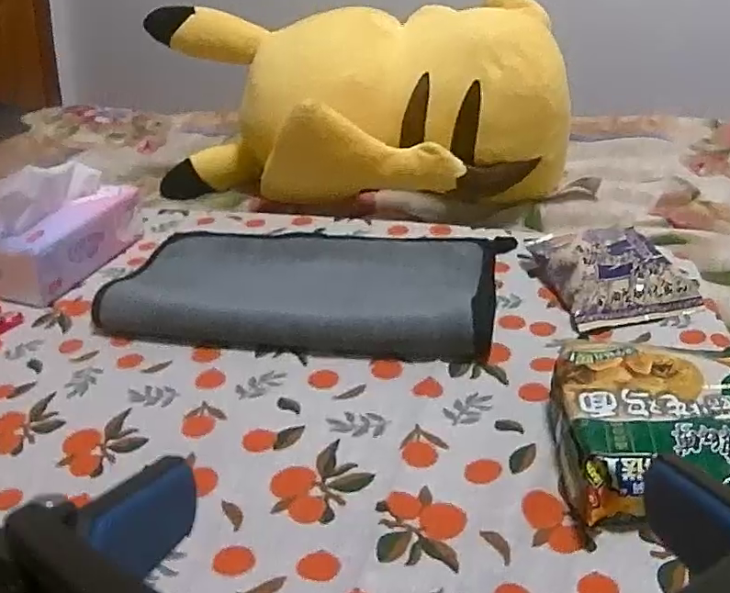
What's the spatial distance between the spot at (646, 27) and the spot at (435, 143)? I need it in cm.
About 120.4cm.
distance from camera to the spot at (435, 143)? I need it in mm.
Its depth is about 679mm.
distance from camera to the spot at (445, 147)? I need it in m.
I'd say 0.712m.
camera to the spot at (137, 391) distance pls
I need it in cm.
About 43.9cm.
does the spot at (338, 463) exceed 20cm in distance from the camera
Yep
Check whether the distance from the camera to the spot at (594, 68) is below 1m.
Nope
